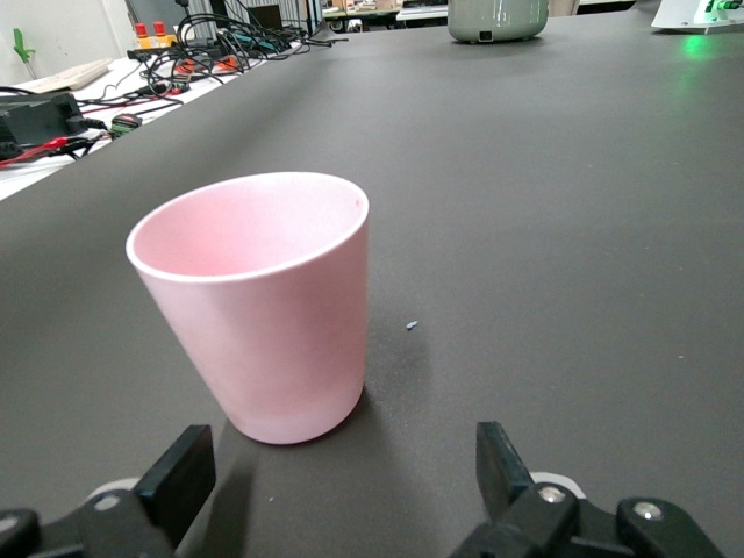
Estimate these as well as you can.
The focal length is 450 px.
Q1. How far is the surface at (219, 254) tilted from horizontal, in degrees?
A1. 79

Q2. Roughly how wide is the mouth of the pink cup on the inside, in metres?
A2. 0.071

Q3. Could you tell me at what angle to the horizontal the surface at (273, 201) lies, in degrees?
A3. 81

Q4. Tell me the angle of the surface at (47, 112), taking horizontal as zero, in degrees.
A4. 85

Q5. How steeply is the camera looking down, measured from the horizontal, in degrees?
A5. 33

